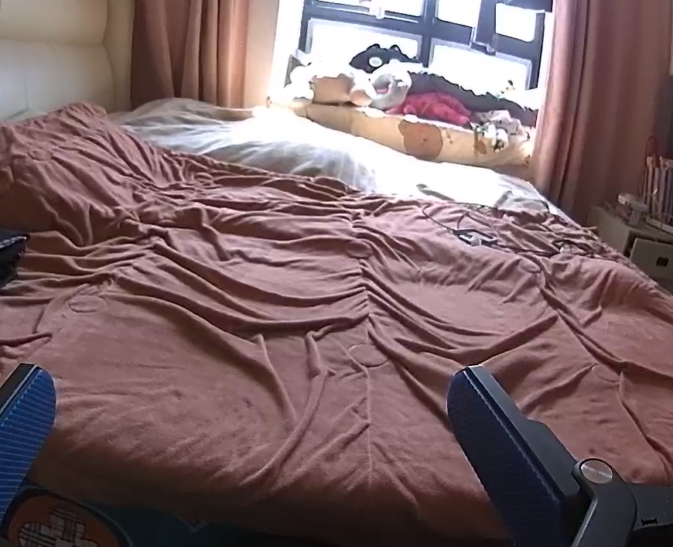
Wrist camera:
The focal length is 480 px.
The brown blanket at (x=282, y=311) has a depth from the camera of 0.687 meters.
For the spot at (x=131, y=452) versus the spot at (x=273, y=340), closer to the camera is the spot at (x=131, y=452).
The distance between the lens and the spot at (x=64, y=242) is 0.722 meters.
The spot at (x=169, y=18) sits 1.659 meters from the camera.
The depth at the spot at (x=136, y=250) is 0.796 meters.
Between the spot at (x=117, y=476) and the spot at (x=293, y=370), the object deeper in the scene is the spot at (x=293, y=370).
The spot at (x=273, y=340) and the brown blanket at (x=282, y=311) sit about 0.088 meters from each other.
